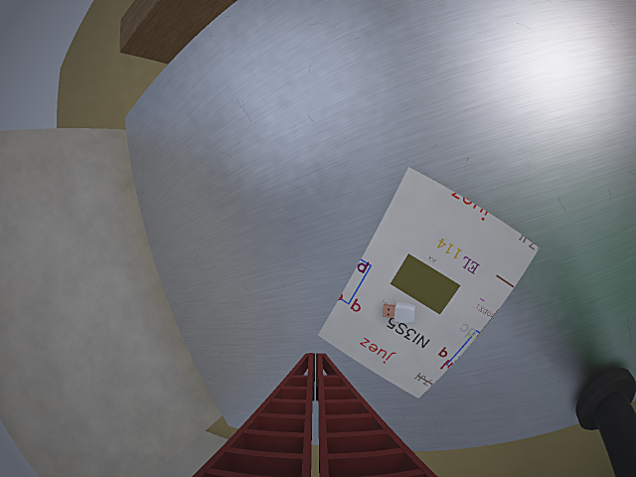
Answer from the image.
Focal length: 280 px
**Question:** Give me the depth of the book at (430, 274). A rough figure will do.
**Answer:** 23 cm

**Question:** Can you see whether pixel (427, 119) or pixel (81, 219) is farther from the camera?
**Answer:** pixel (81, 219)

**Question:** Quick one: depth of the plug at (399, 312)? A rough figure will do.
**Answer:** 24 cm

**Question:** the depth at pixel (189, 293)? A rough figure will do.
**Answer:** 42 cm

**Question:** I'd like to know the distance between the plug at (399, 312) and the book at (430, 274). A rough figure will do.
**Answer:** 4 cm

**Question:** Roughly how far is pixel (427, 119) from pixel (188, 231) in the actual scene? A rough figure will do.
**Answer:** 36 cm

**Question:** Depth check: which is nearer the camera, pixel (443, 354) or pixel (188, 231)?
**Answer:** pixel (443, 354)

